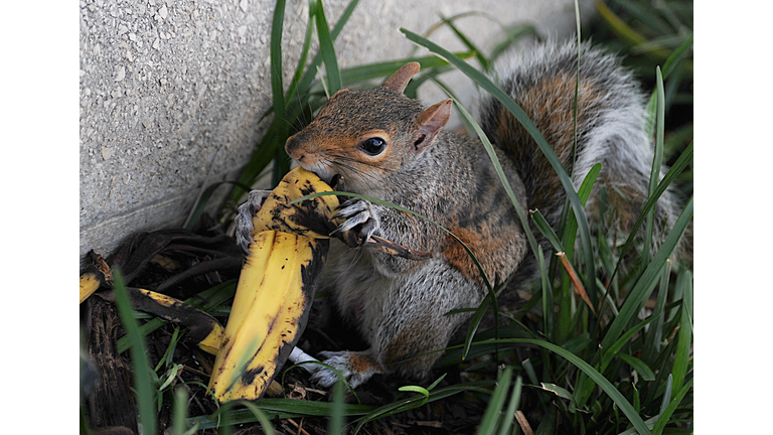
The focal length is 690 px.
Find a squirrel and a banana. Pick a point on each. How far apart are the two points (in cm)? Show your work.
Squirrel: pixel (463, 195), depth ~ 31.9 cm
Banana: pixel (274, 287), depth ~ 27.6 cm
Offset across the image ~ 8.9 cm
Depth offset = 31.9 - 27.6 = 4.3 cm
Total distance = sqrt(offset across the image**2 + depth offset**2) = sqrt(8.9**2 + 4.3**2) = 9.9 cm
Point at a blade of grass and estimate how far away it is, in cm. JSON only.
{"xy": [534, 135], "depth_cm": 30.5}
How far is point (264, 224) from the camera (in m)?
0.28
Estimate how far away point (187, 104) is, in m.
0.30
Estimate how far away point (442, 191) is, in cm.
31.2
